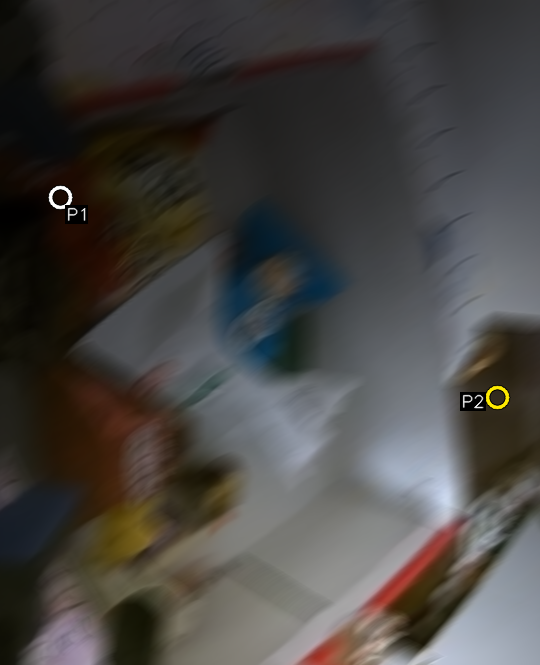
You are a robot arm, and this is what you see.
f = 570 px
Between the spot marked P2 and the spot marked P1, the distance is 225.2 cm.
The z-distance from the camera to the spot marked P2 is 219.0 cm.
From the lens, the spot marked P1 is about 20.3 cm away.
